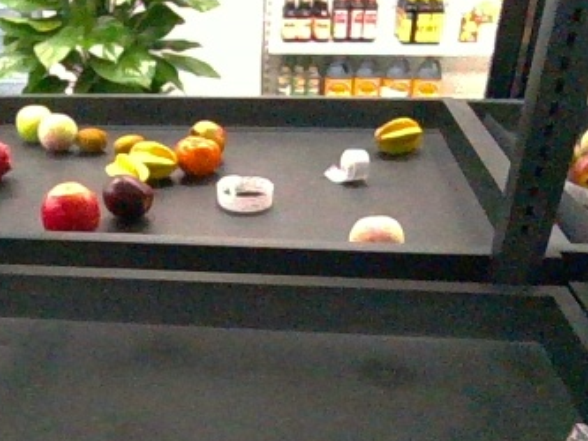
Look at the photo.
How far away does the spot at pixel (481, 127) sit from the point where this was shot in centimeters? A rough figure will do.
Roughly 144 centimetres
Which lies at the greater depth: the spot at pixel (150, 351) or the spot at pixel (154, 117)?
The spot at pixel (154, 117)
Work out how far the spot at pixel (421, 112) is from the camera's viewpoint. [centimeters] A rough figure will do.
Roughly 163 centimetres
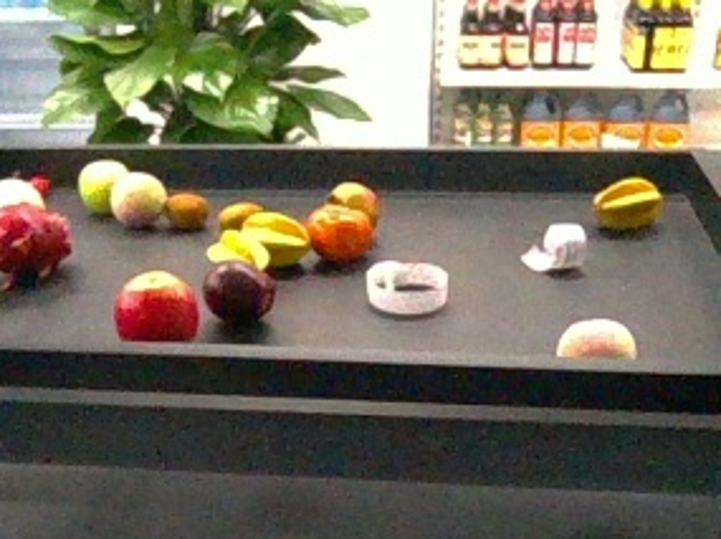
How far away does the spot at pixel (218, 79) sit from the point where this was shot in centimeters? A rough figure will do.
Roughly 239 centimetres
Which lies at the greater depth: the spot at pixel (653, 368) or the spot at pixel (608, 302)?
The spot at pixel (608, 302)
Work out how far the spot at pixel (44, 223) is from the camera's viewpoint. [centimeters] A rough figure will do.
Roughly 130 centimetres
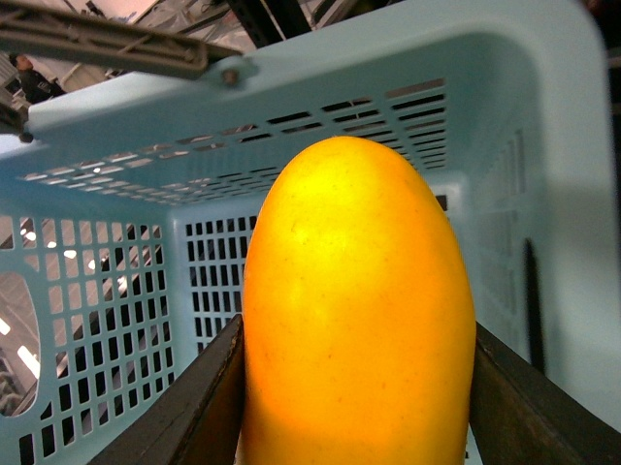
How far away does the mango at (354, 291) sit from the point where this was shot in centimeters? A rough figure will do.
Roughly 7 centimetres
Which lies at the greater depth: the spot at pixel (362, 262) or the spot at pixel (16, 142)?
The spot at pixel (16, 142)
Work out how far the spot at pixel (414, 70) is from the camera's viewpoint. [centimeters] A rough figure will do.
Roughly 14 centimetres
